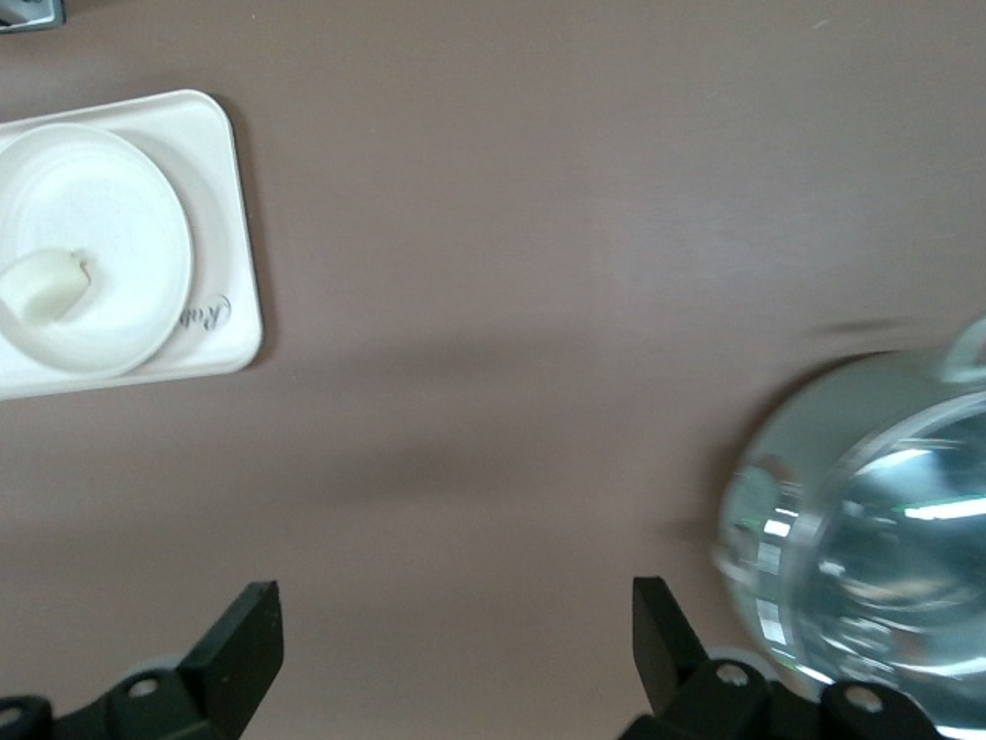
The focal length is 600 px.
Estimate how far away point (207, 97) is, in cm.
45.1
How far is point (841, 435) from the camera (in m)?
0.329
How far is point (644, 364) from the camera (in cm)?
44.5
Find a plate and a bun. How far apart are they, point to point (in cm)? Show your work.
Plate: pixel (110, 233), depth ≈ 48.3 cm
Bun: pixel (42, 285), depth ≈ 48.2 cm
Gap across the image ≈ 7.0 cm
Depth gap = 48.3 - 48.2 = 0.1 cm
Distance = √(gap across the image² + depth gap²) = √(7.0² + 0.1²) = 7.0 cm
